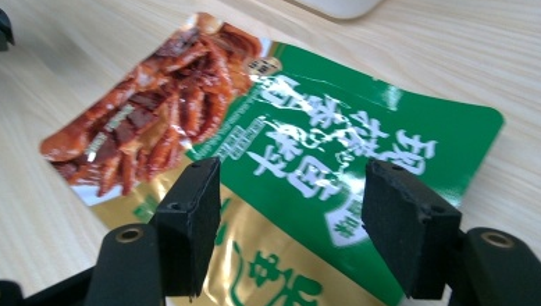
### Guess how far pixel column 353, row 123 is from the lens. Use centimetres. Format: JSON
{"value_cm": 16.6}

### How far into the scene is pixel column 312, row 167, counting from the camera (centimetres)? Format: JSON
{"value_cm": 15.8}

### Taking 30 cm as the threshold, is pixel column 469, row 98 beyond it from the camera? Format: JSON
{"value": false}

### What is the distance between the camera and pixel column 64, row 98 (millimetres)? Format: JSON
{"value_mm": 237}

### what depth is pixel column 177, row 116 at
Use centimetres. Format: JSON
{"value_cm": 19.2}

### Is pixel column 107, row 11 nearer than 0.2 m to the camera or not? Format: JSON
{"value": false}

